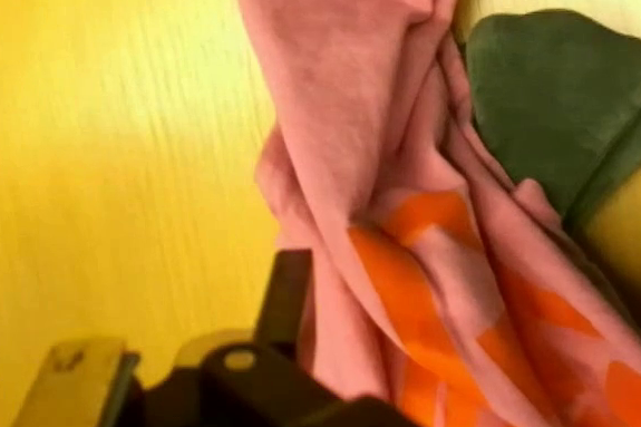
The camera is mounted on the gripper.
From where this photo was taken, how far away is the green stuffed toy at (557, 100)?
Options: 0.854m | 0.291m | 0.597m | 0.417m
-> 0.291m
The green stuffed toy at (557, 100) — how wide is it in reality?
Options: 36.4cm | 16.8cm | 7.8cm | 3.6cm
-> 7.8cm
